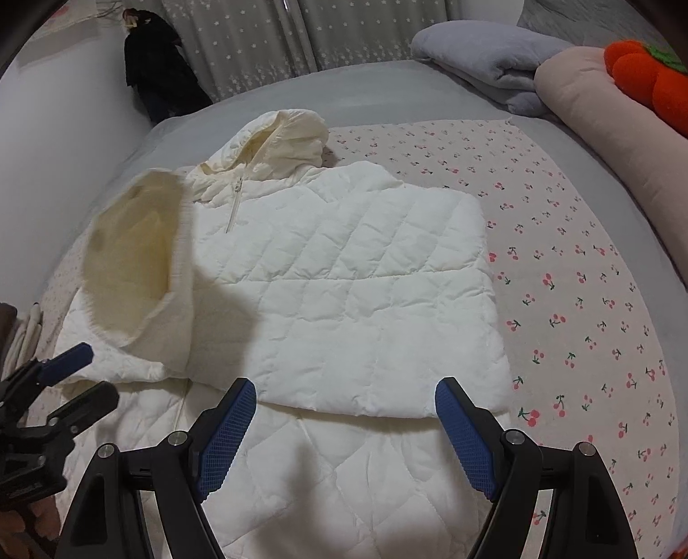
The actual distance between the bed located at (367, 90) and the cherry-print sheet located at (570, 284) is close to 743 mm.
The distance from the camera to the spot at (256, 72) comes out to 1658 mm.
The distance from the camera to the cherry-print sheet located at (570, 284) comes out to 202 mm.
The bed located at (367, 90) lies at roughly 674 mm from the camera.
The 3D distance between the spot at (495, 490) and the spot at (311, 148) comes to 381 mm.
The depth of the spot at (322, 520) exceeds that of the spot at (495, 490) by 63 mm.
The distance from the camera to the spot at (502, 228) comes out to 258 mm.
